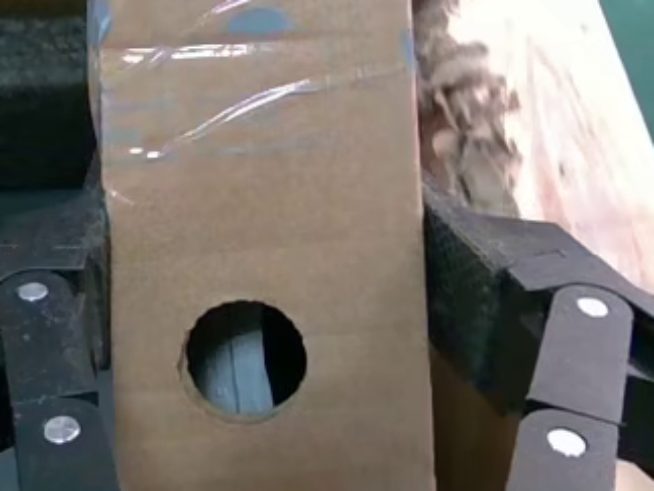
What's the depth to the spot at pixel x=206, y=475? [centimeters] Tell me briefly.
Depth: 13.3 centimeters.

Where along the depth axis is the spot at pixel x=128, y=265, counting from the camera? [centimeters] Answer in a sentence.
It's 13.4 centimeters away.

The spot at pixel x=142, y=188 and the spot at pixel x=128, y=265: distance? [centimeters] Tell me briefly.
Around 1.2 centimeters, point to point.

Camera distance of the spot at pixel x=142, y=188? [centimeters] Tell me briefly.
Maybe 13.5 centimeters.

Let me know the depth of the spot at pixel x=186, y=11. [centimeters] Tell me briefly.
Roughly 13.9 centimeters.

